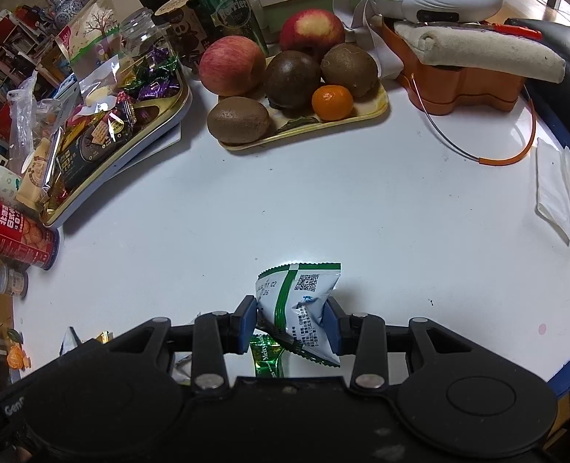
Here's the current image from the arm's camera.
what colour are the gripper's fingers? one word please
black
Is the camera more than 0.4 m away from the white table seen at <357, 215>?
no
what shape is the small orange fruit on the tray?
it's round, like a little ball.
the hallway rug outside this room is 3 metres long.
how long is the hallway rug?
3 metres long
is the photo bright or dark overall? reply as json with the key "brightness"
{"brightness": "bright"}
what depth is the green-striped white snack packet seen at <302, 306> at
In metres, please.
0.123
